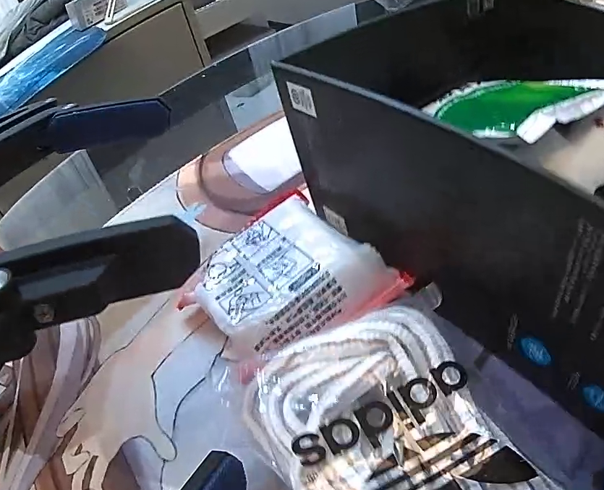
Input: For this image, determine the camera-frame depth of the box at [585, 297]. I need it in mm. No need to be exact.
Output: About 74mm.
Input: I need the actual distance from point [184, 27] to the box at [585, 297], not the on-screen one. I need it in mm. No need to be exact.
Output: About 714mm apart.
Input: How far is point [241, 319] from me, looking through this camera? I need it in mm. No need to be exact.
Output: 130mm or so.
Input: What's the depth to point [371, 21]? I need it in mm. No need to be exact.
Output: Depth: 138mm.
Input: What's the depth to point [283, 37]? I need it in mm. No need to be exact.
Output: Looks like 383mm.
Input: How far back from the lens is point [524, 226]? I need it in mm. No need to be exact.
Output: Somewhere near 80mm.
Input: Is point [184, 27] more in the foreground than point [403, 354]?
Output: Nope
